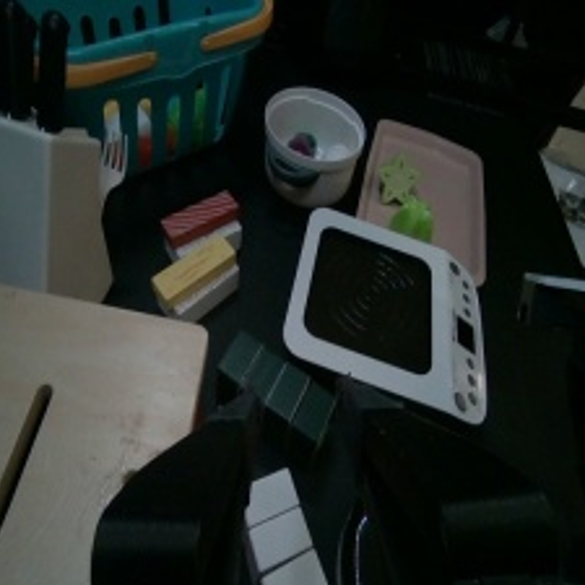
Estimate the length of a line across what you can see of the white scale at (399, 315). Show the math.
Physical size: about 18.9 cm
Edge pixels: (294, 278), (482, 345)
Apparent size = sqrt((482 - 294)^2 + (345 - 278)^2) = 200 px
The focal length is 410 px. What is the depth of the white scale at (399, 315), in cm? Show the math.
Depth = focal length * physical size / apparent size = 410 * 18.9 / 200 = 38.7 cm
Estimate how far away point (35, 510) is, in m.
0.187
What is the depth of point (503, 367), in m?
0.421
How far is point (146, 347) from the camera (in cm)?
23.6
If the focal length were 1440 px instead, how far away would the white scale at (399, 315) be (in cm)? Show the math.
Depth = focal length * physical size / apparent size = 1440 * 18.9 / 200 = 136.1 cm
